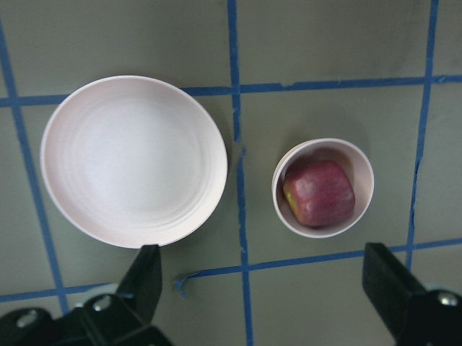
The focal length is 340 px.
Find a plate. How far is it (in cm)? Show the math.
Pixel: (133, 161)
Endpoints: (40, 161), (227, 161)
Size in the image = 227 - 40 = 187 px
Actual size ~ 19.6 cm
Distance from the camera = focal length * actual size / size in the image = 340 * 19.6 / 187 = 35.6 cm
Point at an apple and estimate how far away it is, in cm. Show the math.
Pixel: (318, 190)
Endpoints: (288, 204), (349, 180)
Size in the image = sqrt((349 - 288)**2 + (204 - 180)**2) = 66 px
Actual size ~ 7.1 cm
Distance from the camera = focal length * actual size / size in the image = 340 * 7.1 / 66 = 36.6 cm
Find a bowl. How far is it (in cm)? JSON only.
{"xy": [342, 151], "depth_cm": 39.4}
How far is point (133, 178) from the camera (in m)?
0.39
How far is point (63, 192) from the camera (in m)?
0.37
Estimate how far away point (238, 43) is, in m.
0.38
